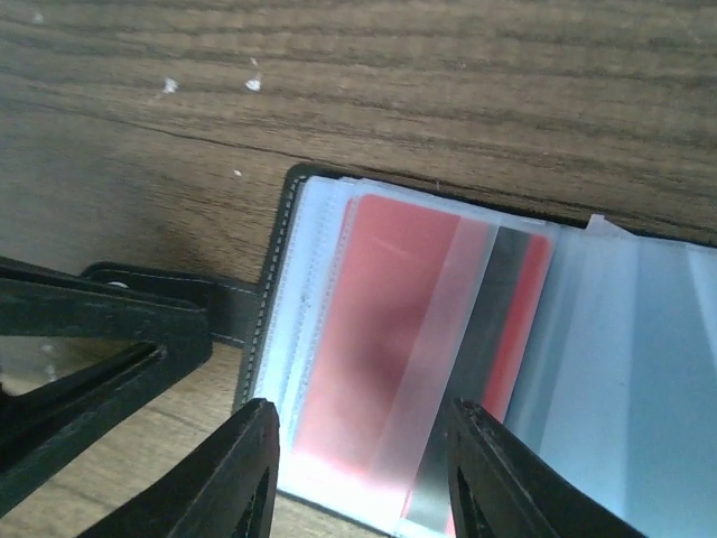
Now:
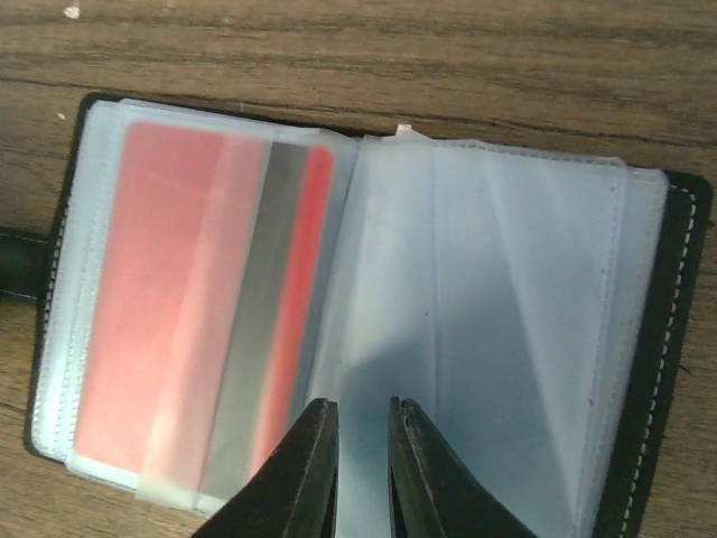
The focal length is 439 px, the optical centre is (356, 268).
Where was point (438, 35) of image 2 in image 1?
[589, 135]
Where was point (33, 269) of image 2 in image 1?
[205, 303]
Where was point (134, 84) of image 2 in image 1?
[306, 151]
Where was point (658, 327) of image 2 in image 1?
out of view
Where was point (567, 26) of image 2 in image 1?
[708, 138]
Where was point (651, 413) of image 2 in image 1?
out of view
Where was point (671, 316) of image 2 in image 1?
out of view
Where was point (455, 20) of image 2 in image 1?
[605, 124]
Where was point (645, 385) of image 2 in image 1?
out of view
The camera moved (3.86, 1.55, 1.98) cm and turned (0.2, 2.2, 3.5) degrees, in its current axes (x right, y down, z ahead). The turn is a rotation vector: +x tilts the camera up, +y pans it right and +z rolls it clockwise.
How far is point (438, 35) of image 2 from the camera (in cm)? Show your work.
In image 1: (589, 135)
Lens distortion: small
With the camera's turn undone = (589, 135) rotated by (-0.2, -2.2, -3.5) degrees = (559, 126)
Parallax in x = 559 − 438 = 121 px
Pixels from centre = 559 − 356 = 203 px
Depth = (focal length × move right − pixels from centre × move ahead) / parallax = (439 × 3.86 − 203 × 1.98) / 121 = (1694.54 − 401.94) / 121 = 1292.6 / 121 = 10.7 cm
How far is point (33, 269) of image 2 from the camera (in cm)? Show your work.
In image 1: (205, 303)
Lens distortion: small
With the camera's turn undone = (205, 303) rotated by (-0.2, -2.2, -3.5) degrees = (188, 315)
Parallax in x = 188 − 33 = 155 px
Pixels from centre = 188 − 356 = -168 px
Depth = (focal length × move right − pixels from centre × move ahead) / parallax = (439 × 3.86 − (-168) × 1.98) / 155 = (1694.54 − (-332.64)) / 155 = 2027.18 / 155 = 13.1 cm
